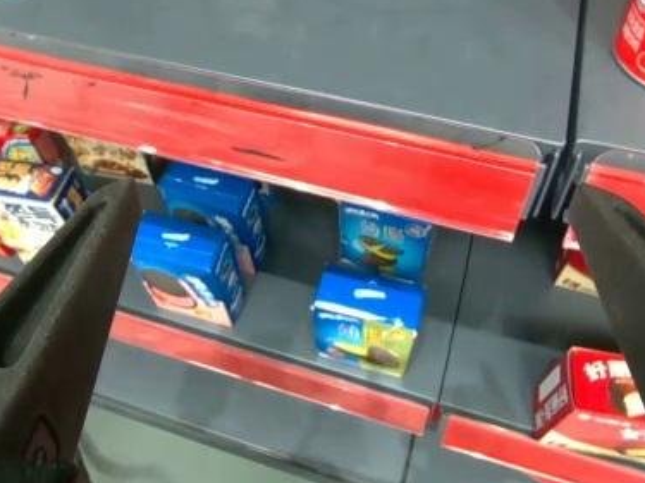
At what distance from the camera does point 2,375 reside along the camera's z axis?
0.245 feet

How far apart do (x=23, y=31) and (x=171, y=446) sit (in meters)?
0.98

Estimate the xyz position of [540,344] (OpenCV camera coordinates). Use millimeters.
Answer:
(240, 113, 626)

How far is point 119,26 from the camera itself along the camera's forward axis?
11.45 inches

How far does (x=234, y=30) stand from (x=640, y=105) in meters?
0.20

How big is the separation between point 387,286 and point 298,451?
611 millimetres

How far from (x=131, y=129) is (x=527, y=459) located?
520 millimetres

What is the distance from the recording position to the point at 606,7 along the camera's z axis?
281mm

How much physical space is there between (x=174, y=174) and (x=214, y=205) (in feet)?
0.20

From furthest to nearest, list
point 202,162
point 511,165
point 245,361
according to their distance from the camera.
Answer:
point 245,361
point 202,162
point 511,165

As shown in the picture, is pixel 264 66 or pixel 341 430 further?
pixel 341 430

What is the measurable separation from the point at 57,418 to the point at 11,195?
563mm

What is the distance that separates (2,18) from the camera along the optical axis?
0.30 metres

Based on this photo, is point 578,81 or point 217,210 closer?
point 578,81

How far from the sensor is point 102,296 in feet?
0.34

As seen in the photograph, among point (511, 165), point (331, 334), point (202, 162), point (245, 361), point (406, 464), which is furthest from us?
point (406, 464)

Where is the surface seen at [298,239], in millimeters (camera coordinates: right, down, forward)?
(-31, -3, 705)

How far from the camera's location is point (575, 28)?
276 millimetres

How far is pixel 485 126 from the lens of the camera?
0.25m

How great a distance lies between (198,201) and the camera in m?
0.59

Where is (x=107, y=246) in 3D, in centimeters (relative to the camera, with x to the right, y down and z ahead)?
(-4.0, 0.1, 10.3)

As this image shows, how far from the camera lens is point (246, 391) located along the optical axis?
106.9 cm

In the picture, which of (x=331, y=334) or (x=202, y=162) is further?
(x=331, y=334)
